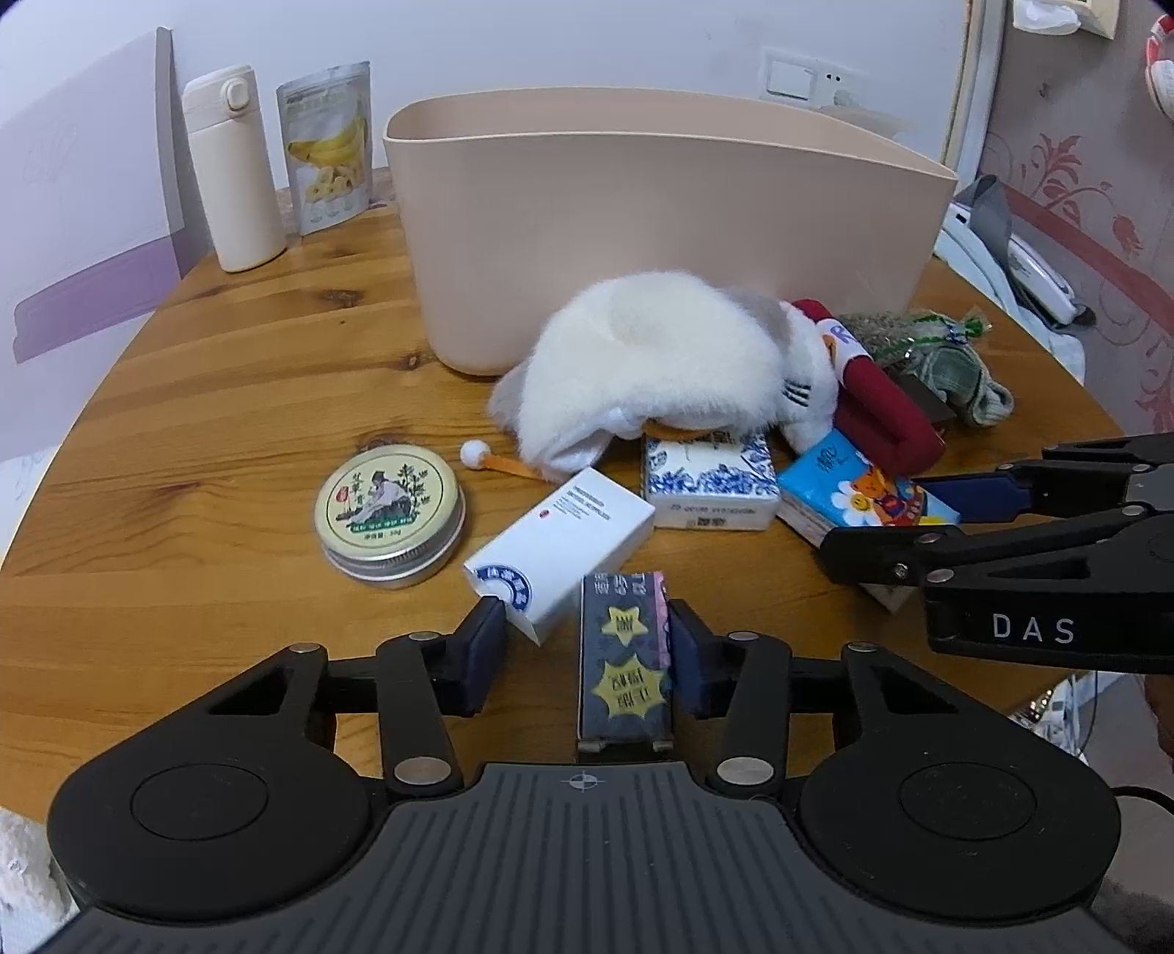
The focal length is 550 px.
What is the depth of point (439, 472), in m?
0.187
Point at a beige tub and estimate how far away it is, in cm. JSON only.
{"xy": [527, 197], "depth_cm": 18.3}
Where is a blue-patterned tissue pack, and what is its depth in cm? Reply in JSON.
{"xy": [715, 481], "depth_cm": 18.4}
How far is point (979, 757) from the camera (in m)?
0.052
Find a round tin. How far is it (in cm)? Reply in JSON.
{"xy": [389, 514], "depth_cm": 17.4}
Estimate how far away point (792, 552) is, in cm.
19.1
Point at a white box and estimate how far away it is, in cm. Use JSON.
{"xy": [588, 525], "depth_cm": 18.0}
